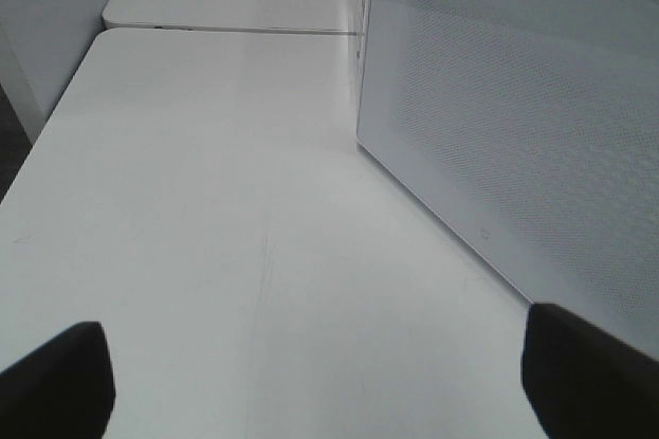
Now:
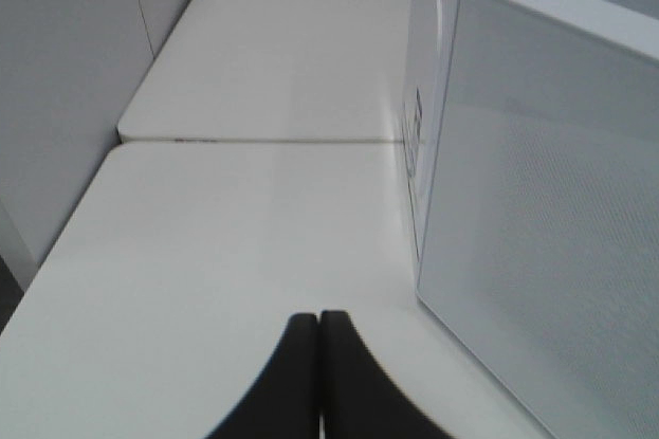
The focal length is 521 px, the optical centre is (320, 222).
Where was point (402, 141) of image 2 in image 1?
[355, 32]
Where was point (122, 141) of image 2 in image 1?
[106, 27]
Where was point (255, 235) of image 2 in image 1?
[228, 102]
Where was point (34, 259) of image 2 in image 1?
[42, 113]
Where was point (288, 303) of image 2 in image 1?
[255, 149]
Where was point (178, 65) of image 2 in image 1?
out of view
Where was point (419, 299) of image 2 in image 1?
[358, 144]
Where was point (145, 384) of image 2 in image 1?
[144, 200]
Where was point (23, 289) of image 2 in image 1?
[32, 143]
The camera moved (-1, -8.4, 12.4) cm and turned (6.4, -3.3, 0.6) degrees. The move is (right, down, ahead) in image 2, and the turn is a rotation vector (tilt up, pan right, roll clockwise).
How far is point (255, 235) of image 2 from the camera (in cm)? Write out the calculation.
Match in image 1: (228, 102)
Lens distortion: small
With the camera's turn undone = (228, 102) rotated by (-6.4, 3.3, -0.6) degrees = (259, 164)
Parallax in y = 164 − 235 = -71 px
Pixels from centre = 164 − 222 = -58 px
Depth = (focal length × move down − pixels from centre × move ahead) ÷ parallax = (521 × (-8.4) − (-58) × 12.4) ÷ (-71) = (-4376.4 − (-719.2)) ÷ (-71) = -3657.2 ÷ (-71) = 51.5 cm
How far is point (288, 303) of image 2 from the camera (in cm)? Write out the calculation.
Match in image 1: (255, 149)
Lens distortion: small
With the camera's turn undone = (255, 149) rotated by (-6.4, 3.3, -0.6) degrees = (285, 208)
Parallax in y = 208 − 303 = -95 px
Pixels from centre = 208 − 222 = -14 px
Depth = (focal length × move down − pixels from centre × move ahead) ÷ parallax = (521 × (-8.4) − (-14) × 12.4) ÷ (-95) = (-4376.4 − (-173.6)) ÷ (-95) = -4202.8 ÷ (-95) = 44.2 cm
